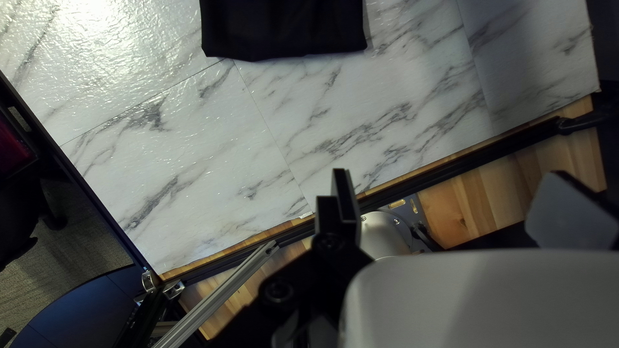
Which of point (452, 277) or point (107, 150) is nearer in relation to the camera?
point (452, 277)

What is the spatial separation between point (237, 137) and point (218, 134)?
0.094 ft

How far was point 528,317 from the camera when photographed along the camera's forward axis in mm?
64

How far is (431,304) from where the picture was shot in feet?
0.224

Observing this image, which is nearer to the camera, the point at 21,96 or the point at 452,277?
the point at 452,277

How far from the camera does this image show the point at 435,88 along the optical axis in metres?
0.493

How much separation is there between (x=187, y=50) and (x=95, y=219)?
1.415 meters

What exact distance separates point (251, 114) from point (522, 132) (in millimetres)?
412

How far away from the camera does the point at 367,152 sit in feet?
1.736

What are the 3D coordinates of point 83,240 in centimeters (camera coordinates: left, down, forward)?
(103.4, 31.1, 162.7)

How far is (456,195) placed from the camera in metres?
0.561

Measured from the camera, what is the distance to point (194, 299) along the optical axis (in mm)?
641

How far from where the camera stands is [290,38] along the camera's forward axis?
1.464 ft

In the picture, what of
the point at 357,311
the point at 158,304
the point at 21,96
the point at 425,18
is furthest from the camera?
the point at 158,304

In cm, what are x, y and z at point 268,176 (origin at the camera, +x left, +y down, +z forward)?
(5.0, 0.1, 54.5)

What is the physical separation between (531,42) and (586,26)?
72mm

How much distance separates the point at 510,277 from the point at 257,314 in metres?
0.062

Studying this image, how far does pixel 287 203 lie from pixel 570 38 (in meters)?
0.469

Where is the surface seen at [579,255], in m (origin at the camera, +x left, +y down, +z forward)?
(-0.066, 0.019, 0.079)

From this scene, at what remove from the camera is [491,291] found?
0.070 m

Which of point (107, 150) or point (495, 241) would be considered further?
point (495, 241)

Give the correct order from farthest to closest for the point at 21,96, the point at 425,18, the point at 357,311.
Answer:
the point at 21,96, the point at 425,18, the point at 357,311

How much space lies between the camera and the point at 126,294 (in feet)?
2.869
